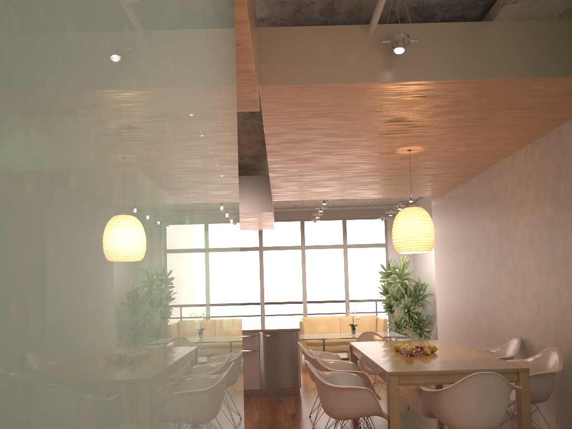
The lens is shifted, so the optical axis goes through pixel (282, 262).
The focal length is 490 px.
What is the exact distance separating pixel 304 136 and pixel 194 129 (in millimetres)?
3867

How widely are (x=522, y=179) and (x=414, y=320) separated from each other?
5.66 meters

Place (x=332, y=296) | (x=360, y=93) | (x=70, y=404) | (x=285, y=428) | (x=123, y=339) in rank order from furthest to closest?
(x=332, y=296)
(x=285, y=428)
(x=360, y=93)
(x=123, y=339)
(x=70, y=404)

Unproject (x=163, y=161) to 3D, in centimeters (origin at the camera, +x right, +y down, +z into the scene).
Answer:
(-12, -10, 49)

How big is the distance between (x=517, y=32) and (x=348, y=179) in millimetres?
3000

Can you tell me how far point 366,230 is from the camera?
11953mm

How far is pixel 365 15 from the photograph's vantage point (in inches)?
141

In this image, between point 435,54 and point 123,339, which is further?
point 435,54

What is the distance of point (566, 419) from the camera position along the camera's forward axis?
14.2 ft

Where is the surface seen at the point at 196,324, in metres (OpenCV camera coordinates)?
(-0.11, 0.08, 0.65)

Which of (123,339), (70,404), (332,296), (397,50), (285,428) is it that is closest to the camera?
(70,404)

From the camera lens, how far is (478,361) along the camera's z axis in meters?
3.97

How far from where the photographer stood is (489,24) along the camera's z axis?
3317 mm

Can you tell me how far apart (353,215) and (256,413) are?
7129 millimetres

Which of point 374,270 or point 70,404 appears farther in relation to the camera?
point 374,270

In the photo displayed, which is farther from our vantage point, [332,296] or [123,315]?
[332,296]

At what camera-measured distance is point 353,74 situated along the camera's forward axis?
10.8 ft

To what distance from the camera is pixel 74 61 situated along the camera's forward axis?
0.28 meters

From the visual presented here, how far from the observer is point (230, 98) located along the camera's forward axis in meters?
1.21

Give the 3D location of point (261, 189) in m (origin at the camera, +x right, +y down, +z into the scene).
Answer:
(-0.33, -1.11, 7.56)

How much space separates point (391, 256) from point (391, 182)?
18.5ft

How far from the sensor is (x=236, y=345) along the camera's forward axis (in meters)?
1.18

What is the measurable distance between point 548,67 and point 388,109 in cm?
109
